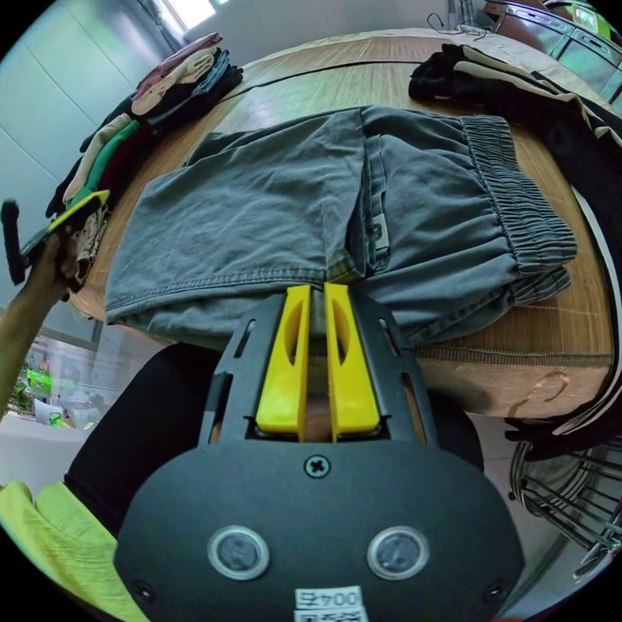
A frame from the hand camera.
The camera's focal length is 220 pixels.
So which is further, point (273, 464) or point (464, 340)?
point (464, 340)
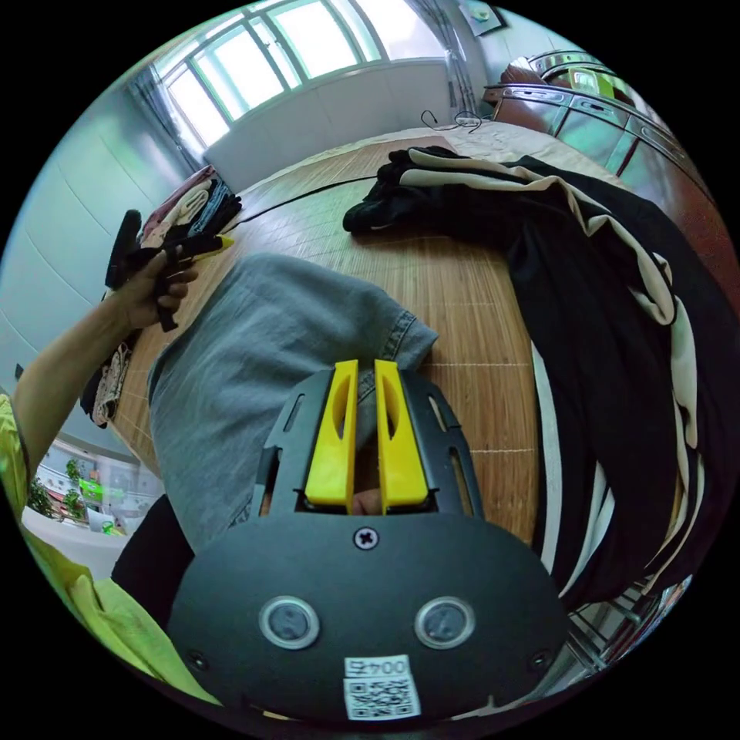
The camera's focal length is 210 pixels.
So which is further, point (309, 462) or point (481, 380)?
point (481, 380)
